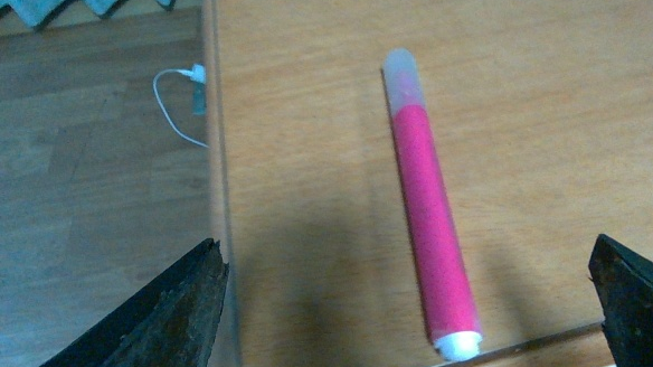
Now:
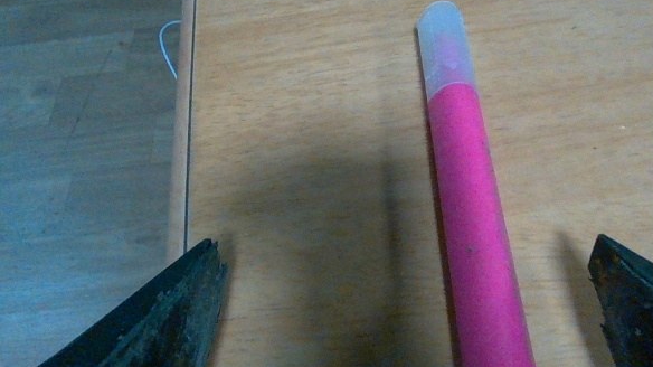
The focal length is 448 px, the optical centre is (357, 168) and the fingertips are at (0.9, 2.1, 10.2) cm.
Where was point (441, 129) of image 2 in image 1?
[402, 136]
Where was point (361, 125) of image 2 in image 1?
[346, 138]
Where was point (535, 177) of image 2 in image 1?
[469, 165]
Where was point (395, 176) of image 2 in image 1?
[372, 170]
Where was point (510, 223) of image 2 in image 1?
[452, 195]
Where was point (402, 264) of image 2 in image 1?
[380, 227]
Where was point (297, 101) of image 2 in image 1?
[299, 123]
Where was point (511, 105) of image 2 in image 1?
[452, 118]
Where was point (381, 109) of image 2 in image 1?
[360, 125]
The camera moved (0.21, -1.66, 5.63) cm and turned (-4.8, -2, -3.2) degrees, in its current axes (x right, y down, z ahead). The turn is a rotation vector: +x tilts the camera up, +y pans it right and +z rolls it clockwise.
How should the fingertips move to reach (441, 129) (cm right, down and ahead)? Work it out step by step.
Match in image 1: (402, 136)
Lens distortion: small
Without the rotation = (402, 136) rotated by (4.8, 2, 3.2) degrees = (421, 101)
Parallax in y = 101 - 129 = -28 px
Pixels from centre = 101 - 168 = -67 px
Depth = (focal length · move down - pixels from centre · move ahead) / parallax = (448 · (-1.66) - (-67) · 5.63) / (-28) = (-743.68 - (-377.21)) / (-28) = -366.47 / (-28) = 13.1 cm
Right of the camera = (x - centre x) · depth / focal length = (441 - 357) · 13.1 / 448 = 2.5 cm
Down from the camera = (y - centre y) · depth / focal length = (129 - 168) · 13.1 / 448 = -1.1 cm
From the fingertips = (right, down, depth) - fingertips = (2.5, -1.1, 13.1) - (0.9, 2.1, 10.2) = (1.6, -3.2, 2.9) cm
Would closing now pinch that exact spot? no
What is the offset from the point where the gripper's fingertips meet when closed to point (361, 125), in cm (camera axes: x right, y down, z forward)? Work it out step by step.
Match in image 1: (346, 138)
Lens distortion: small
Without the rotation = (346, 138) rotated by (4.8, 2, 3.2) degrees = (364, 100)
Parallax in y = 100 - 125 = -25 px
Pixels from centre = 100 - 168 = -68 px
Depth = (focal length · move down - pixels from centre · move ahead) / parallax = (448 · (-1.66) - (-68) · 5.63) / (-25) = (-743.68 - (-382.84)) / (-25) = -360.84 / (-25) = 14.4 cm
Right of the camera = (x - centre x) · depth / focal length = (361 - 357) · 14.4 / 448 = 0.1 cm
Down from the camera = (y - centre y) · depth / focal length = (125 - 168) · 14.4 / 448 = -1.4 cm
From the fingertips = (right, down, depth) - fingertips = (0.1, -1.4, 14.4) - (0.9, 2.1, 10.2) = (-0.8, -3.5, 4.2) cm
Would closing now pinch that exact spot? no
